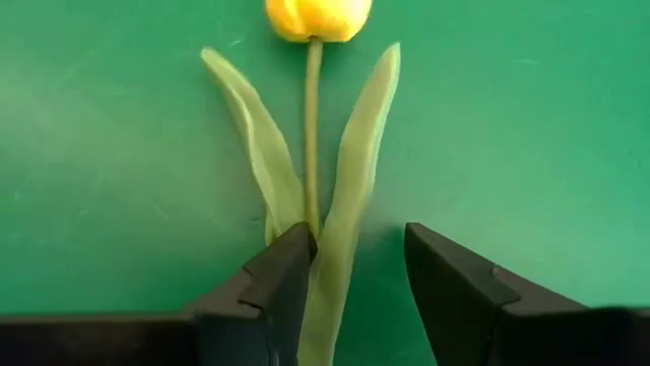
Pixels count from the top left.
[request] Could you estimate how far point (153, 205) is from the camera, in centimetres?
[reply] 10.7cm
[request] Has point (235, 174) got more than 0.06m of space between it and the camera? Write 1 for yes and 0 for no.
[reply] 1
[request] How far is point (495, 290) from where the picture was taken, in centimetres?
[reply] 6.1cm
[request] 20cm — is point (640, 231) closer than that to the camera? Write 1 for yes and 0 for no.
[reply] 1
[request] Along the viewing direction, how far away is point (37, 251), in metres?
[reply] 0.103m
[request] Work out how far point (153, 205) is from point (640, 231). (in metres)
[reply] 0.171m
